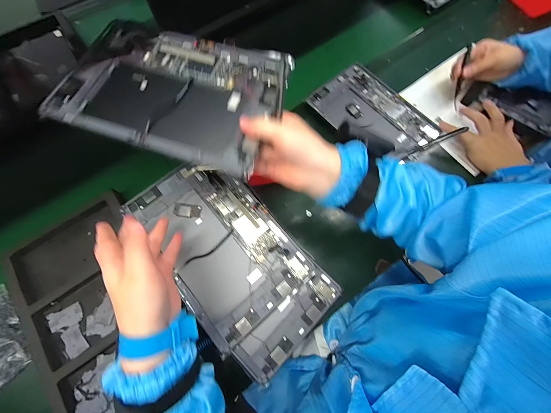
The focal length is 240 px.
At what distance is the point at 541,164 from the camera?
0.42 metres

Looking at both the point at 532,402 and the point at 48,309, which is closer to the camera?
the point at 532,402

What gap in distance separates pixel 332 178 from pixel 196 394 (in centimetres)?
25.7

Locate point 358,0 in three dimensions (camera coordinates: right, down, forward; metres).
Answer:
(0.230, -0.570, 0.655)

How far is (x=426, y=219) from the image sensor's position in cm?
28.2

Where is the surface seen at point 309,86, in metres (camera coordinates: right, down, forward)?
(0.098, -0.350, 0.689)

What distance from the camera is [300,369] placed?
0.44 m

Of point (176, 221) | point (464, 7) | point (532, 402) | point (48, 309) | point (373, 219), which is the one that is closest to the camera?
point (532, 402)

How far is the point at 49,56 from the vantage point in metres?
0.59

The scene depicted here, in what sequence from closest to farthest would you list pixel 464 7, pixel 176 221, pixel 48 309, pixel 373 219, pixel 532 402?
pixel 532 402, pixel 373 219, pixel 176 221, pixel 48 309, pixel 464 7

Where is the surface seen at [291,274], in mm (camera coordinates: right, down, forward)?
(23, 97, 337)

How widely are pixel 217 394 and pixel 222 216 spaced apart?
214 mm

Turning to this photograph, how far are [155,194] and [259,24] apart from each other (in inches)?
23.54

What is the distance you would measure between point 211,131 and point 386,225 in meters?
0.24

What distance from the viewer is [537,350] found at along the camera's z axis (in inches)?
5.66

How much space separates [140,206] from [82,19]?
678 millimetres

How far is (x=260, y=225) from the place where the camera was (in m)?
0.36

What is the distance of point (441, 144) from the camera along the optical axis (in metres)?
0.52

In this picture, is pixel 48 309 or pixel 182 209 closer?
pixel 182 209

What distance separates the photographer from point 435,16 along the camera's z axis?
2.032 ft

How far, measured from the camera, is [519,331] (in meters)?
0.15

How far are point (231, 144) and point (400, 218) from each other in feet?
0.71

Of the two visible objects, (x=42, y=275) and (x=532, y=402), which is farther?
(x=42, y=275)
